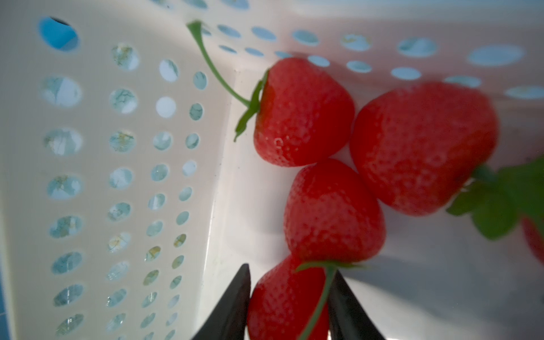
How far away from the fingertips is the red strawberry at [286, 294]?
=> 2.4 cm
Should you shift left or right to be lined up with the white basket at [446, 285]?
=> right
How far away does the white basket at [446, 285] sit from the point where this was shot?
=> 7.8 cm
